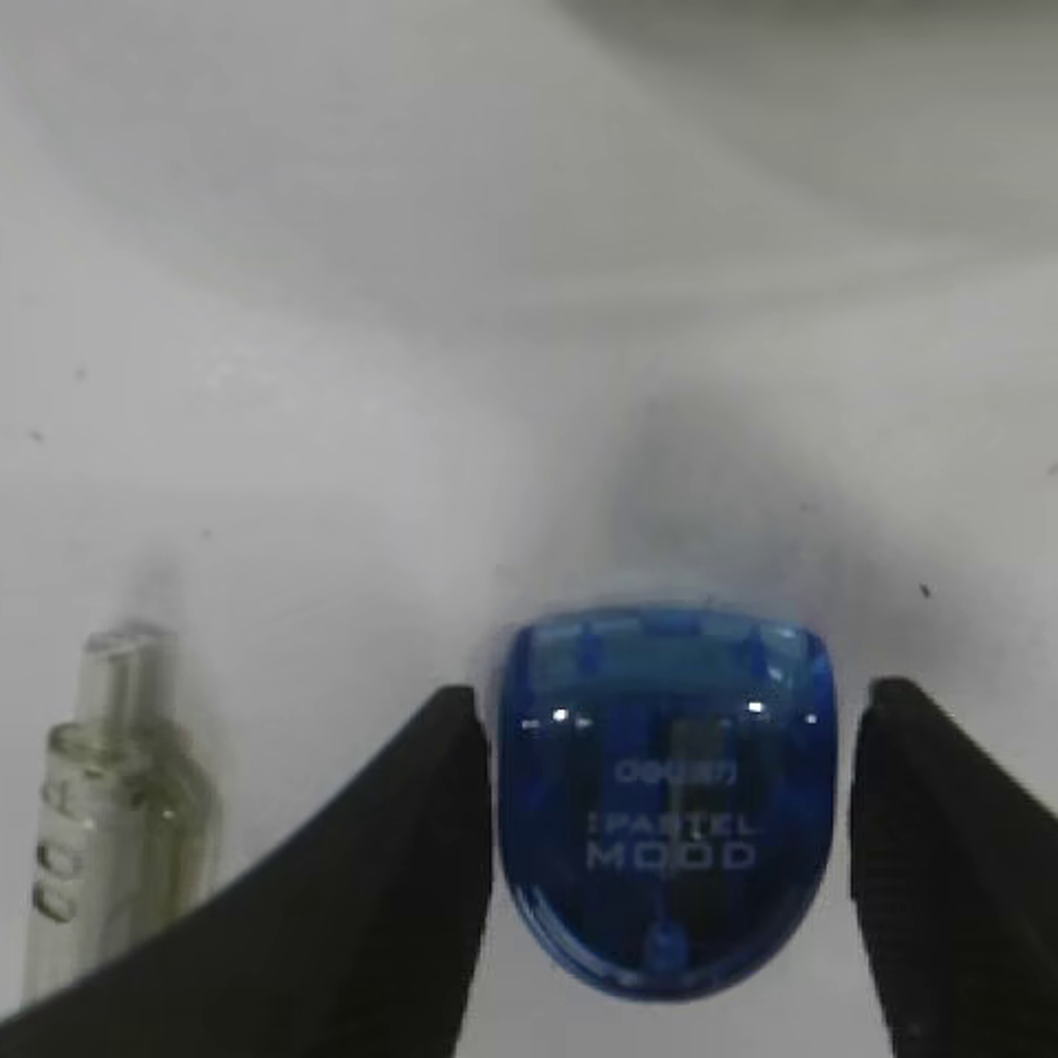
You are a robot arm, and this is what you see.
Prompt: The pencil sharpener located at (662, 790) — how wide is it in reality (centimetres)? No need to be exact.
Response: Best guess: 4 cm.

